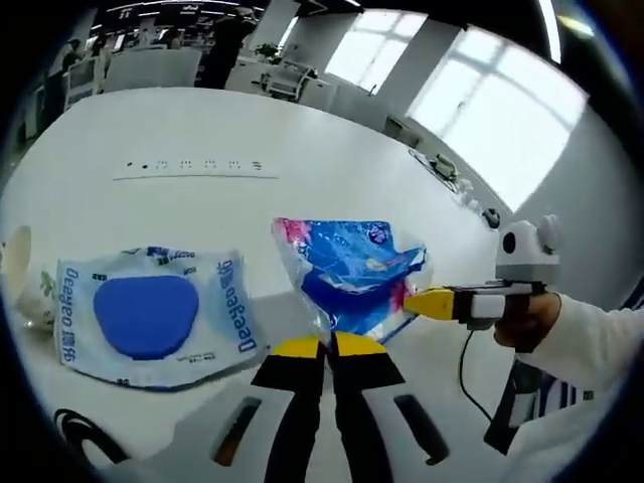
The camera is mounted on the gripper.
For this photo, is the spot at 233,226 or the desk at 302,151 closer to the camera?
When the spot at 233,226 and the desk at 302,151 are compared by distance to the camera, the closer is the spot at 233,226.

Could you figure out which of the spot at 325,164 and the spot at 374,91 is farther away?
Between the spot at 325,164 and the spot at 374,91, the more distant from the lens is the spot at 374,91.

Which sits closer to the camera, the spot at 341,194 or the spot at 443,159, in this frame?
Between the spot at 341,194 and the spot at 443,159, the one that comes first in depth is the spot at 341,194.

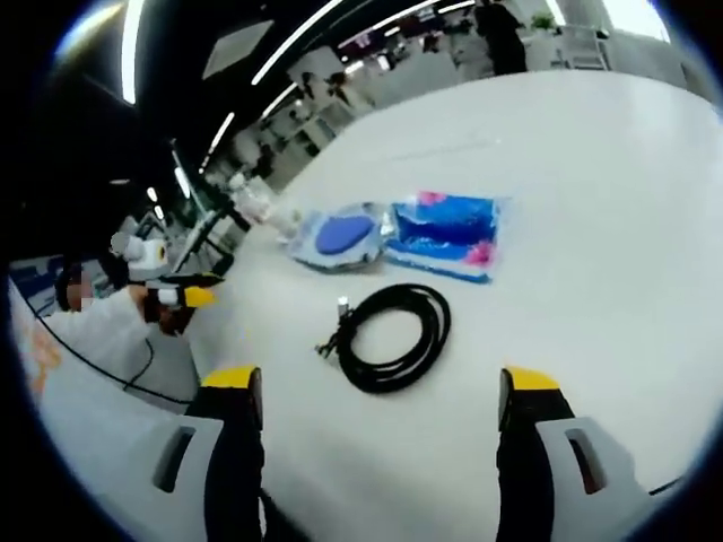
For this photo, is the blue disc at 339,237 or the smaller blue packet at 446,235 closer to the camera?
When the blue disc at 339,237 and the smaller blue packet at 446,235 are compared by distance to the camera, the closer is the smaller blue packet.

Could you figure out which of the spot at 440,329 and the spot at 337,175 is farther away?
Between the spot at 440,329 and the spot at 337,175, the more distant from the lens is the spot at 337,175.

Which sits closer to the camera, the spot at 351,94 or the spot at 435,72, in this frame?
Between the spot at 351,94 and the spot at 435,72, the one that comes first in depth is the spot at 435,72.

